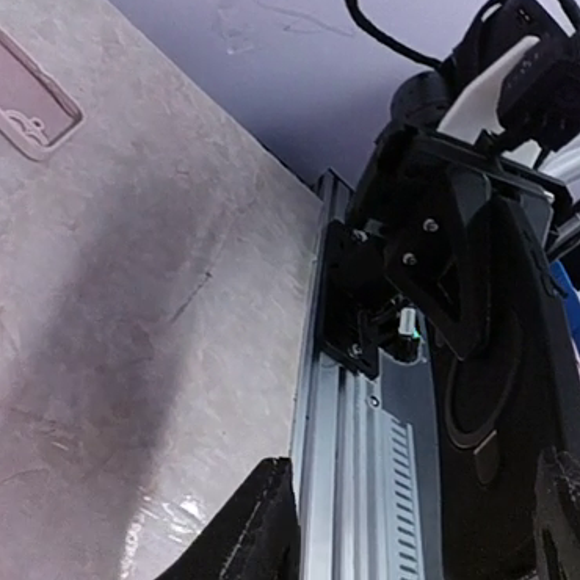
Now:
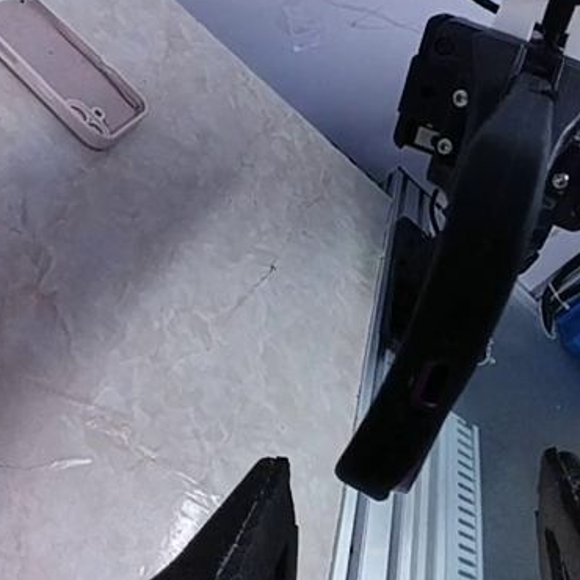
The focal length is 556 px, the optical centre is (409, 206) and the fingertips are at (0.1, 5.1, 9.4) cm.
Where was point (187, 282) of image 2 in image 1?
[127, 293]
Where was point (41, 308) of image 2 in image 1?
out of view
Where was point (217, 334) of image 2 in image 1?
[158, 344]
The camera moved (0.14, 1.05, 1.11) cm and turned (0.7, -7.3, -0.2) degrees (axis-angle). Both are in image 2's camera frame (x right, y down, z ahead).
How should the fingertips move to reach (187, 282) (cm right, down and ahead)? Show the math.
In image 1: (127, 293)
Lens distortion: too large to triangulate
Estimated depth ≈ 32.1 cm
Right of the camera ≈ -13.6 cm
Down from the camera ≈ 4.7 cm
Offset = (right, down, depth) - fingertips = (-13.6, 4.7, 32.1) - (0.1, 5.1, 9.4) = (-13.7, -0.4, 22.7) cm
Between the fingers? no
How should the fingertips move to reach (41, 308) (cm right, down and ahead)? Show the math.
In image 1: out of view, so can't triangulate
Estimated depth ≈ 22.9 cm
Right of the camera ≈ -18.1 cm
Down from the camera ≈ 5.0 cm
Offset = (right, down, depth) - fingertips = (-18.1, 5.0, 22.9) - (0.1, 5.1, 9.4) = (-18.2, -0.1, 13.5) cm
Between the fingers? no
